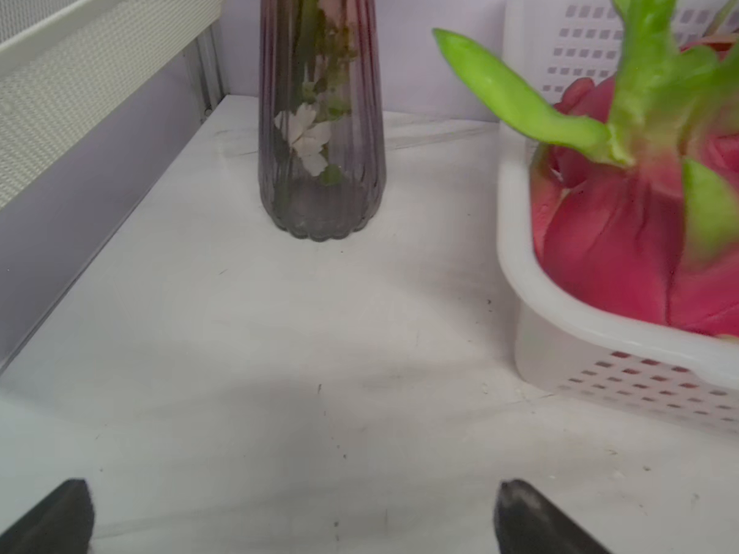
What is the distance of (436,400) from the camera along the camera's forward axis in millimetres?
249

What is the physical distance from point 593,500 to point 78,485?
9.02 inches

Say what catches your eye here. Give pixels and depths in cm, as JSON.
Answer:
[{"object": "vase", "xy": [320, 99], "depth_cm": 25.5}]

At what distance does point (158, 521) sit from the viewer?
19.6 cm

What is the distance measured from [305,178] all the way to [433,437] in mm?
171

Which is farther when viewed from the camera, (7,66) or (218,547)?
(218,547)

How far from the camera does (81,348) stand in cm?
25.0

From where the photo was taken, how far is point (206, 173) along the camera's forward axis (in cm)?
37.0

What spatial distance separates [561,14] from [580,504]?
13.94 inches

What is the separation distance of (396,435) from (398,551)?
0.169 ft

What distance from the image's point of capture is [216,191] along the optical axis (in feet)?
1.161

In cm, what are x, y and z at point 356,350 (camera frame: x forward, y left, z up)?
(26.5, 1.0, -4.3)

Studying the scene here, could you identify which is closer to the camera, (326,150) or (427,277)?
(326,150)

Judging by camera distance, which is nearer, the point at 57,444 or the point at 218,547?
the point at 218,547

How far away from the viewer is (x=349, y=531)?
203 mm

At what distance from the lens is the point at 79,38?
0.435 ft

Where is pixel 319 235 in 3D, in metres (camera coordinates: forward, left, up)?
(0.310, 0.040, 0.030)

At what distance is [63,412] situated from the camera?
22.4 centimetres
